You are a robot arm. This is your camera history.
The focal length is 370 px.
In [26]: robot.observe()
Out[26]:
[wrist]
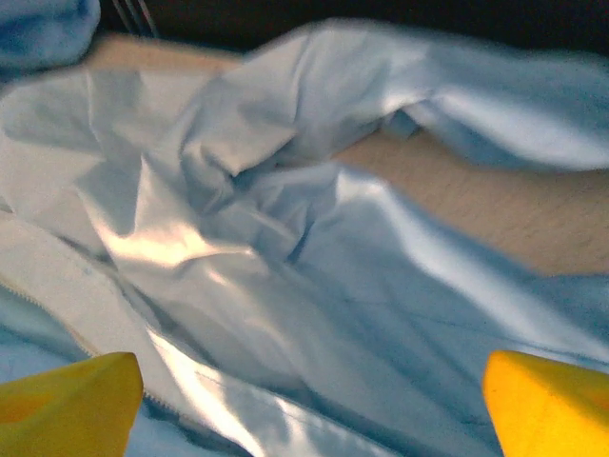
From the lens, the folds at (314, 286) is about 23.6 cm away.
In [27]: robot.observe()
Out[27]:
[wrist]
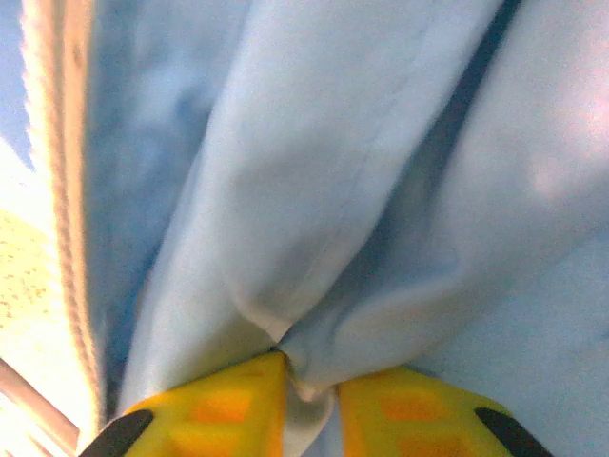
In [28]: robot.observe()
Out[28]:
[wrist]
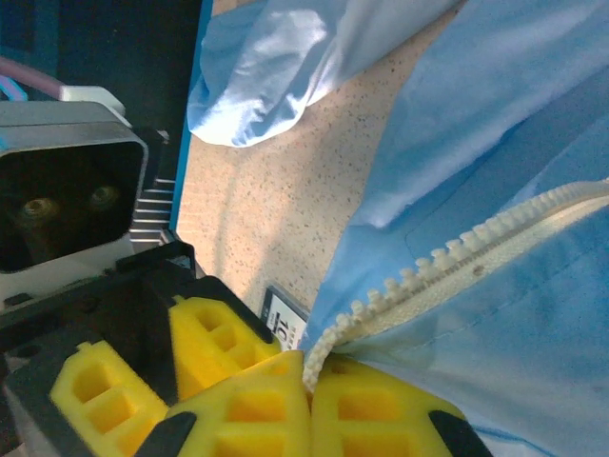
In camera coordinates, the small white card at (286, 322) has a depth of 32.6 cm.
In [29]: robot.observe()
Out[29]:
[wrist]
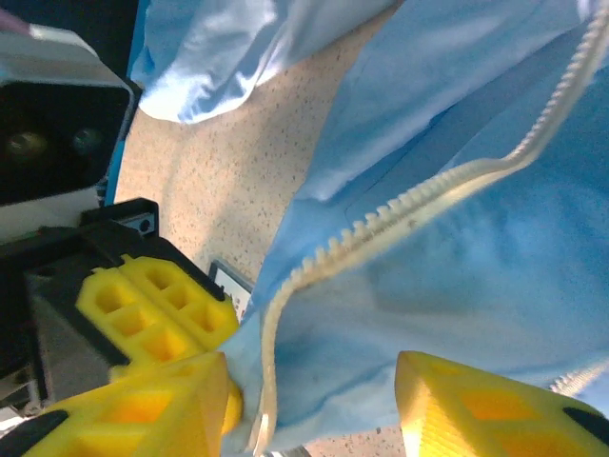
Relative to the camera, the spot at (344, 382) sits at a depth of 12.5 cm.
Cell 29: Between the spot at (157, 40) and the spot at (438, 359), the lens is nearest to the spot at (438, 359).
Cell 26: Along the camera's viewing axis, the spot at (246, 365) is 20.7 cm out.
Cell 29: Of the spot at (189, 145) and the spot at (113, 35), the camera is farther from the spot at (113, 35).
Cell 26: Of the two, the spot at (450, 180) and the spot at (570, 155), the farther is the spot at (450, 180).
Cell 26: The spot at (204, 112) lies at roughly 25.1 cm from the camera.
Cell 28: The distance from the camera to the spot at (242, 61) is 33.1 cm.
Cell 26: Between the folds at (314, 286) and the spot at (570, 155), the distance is 17.9 cm.
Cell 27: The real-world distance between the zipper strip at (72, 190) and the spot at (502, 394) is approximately 10.7 cm.
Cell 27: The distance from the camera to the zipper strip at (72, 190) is 8.2 cm.
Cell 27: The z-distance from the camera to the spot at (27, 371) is 19.6 cm.
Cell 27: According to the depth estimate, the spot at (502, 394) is 8.3 cm from the camera.
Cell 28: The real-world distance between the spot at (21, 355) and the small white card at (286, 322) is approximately 23.0 cm.
